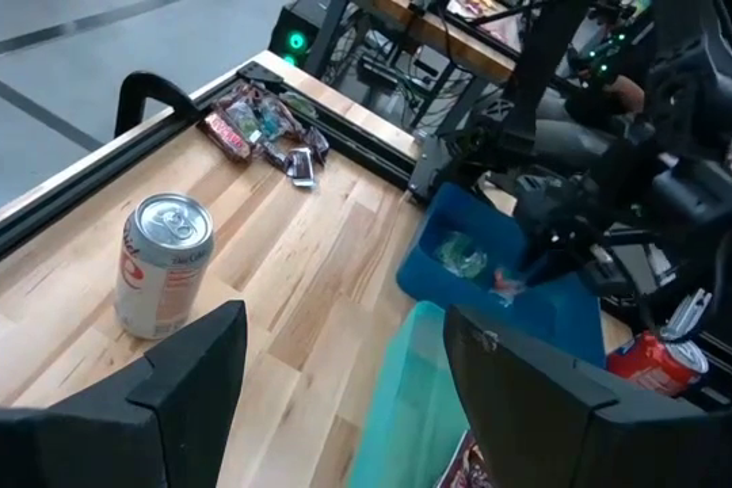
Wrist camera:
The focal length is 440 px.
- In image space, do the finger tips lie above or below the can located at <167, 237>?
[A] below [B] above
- A
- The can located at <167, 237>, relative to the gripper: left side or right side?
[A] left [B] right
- A
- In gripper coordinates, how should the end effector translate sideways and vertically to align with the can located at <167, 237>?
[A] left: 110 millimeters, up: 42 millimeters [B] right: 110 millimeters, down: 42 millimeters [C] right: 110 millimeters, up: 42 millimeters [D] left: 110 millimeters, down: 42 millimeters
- D
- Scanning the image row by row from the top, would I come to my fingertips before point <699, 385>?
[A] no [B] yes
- B
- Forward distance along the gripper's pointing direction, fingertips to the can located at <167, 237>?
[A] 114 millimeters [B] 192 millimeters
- B
